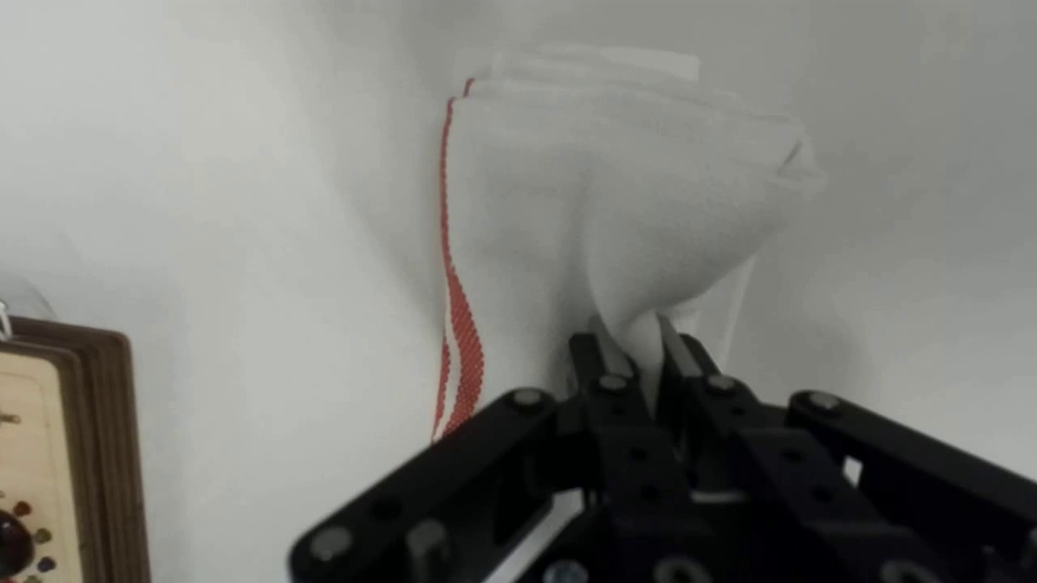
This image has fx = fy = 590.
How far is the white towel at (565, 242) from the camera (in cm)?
16.4
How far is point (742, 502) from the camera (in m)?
0.098
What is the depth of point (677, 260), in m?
0.151
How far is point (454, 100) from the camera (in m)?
0.173
